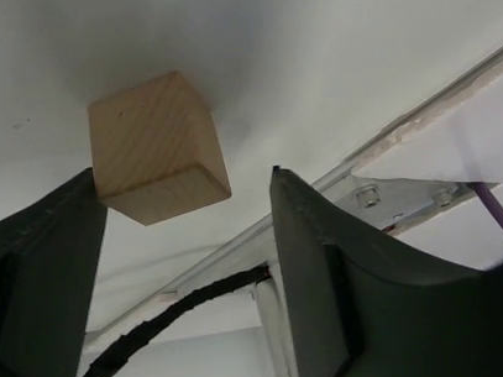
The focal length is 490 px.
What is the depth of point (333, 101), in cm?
16.9
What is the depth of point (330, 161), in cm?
21.6
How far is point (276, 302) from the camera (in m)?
0.276
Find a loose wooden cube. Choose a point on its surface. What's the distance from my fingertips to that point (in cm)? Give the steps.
Where the fingertips would meet: pixel (186, 178), depth ~ 14.9 cm
Loose wooden cube: pixel (157, 145), depth ~ 12.6 cm
Ahead = object depth - fingertip depth = 12.6 - 14.9 = -2.3 cm
Right of the fingertips ~ -0.6 cm
Down from the fingertips ~ -1.1 cm
Distance = sqrt(ahead**2 + right**2 + down**2) = sqrt((-2.3)**2 + (-0.6)**2 + (-1.1)**2) = 2.6 cm
